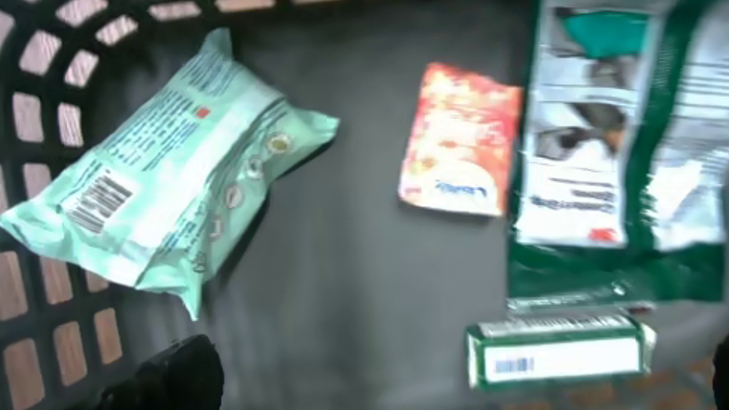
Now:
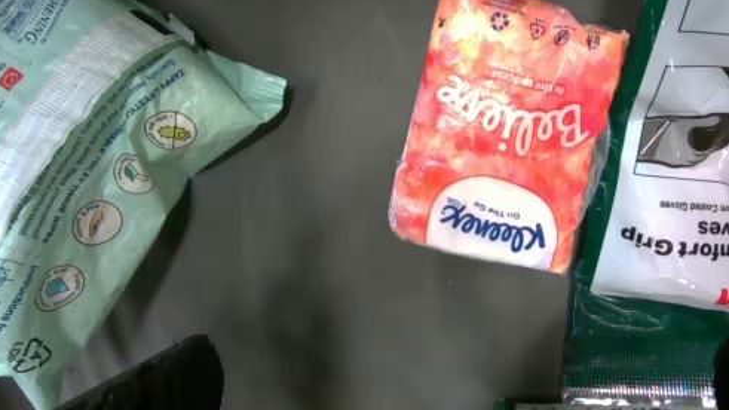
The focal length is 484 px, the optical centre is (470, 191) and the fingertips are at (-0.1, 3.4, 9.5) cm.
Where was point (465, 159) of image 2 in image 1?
[443, 151]
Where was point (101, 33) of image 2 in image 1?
[252, 89]
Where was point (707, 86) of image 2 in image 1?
[561, 112]
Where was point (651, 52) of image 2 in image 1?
[532, 96]
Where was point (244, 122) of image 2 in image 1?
[314, 142]
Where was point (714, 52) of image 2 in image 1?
[562, 95]
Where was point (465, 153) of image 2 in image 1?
[442, 148]
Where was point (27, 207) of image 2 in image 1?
[213, 175]
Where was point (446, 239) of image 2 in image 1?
[434, 199]
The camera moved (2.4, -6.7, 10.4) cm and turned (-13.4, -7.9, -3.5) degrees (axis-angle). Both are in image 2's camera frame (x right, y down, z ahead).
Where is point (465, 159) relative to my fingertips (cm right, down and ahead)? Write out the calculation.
Match in image 1: (443, 151)
Lens distortion: small
With the camera's turn undone = (443, 151) rotated by (13.4, 7.9, 3.5) degrees = (517, 33)
Shift in y = 33 - 159 = -126 px
Pixels from centre = 33 - 191 = -158 px
Depth = (focal length * move down - pixels from centre * move ahead) / shift = (484 * (-6.7) - (-158) * 10.4) / (-126) = (-3242.8 - (-1643.2)) / (-126) = -1599.6 / (-126) = 12.7 cm
Right of the camera = (x - centre x) * depth / focal length = (465 - 470) * 12.7 / 484 = -0.1 cm
Down from the camera = (y - centre y) * depth / focal length = (159 - 191) * 12.7 / 484 = -0.8 cm
From the fingertips = (right, down, depth) - fingertips = (-0.1, -0.8, 12.7) - (-0.1, 3.4, 9.5) = (0.0, -4.2, 3.2) cm
If I closed now, would that point be between the fingertips? no
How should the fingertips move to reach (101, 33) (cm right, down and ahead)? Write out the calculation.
Match in image 1: (252, 89)
Lens distortion: small
With the camera's turn undone = (252, 89) rotated by (13.4, 7.9, 3.5) degrees = (324, -41)
Shift in x = 324 - 101 = 223 px
Pixels from centre = 324 - 470 = -146 px
Depth = (focal length * move right - pixels from centre * move ahead) / shift = (484 * 2.4 - (-146) * 10.4) / 223 = (1161.6 - (-1518.4)) / 223 = 2680 / 223 = 12.0 cm
Right of the camera: about -9.3 cm
Down from the camera: about -4.0 cm
From the fingertips = (right, down, depth) - fingertips = (-9.3, -4.0, 12.0) - (-0.1, 3.4, 9.5) = (-9.2, -7.4, 2.5) cm
If I closed now, would that point be between the fingertips? no
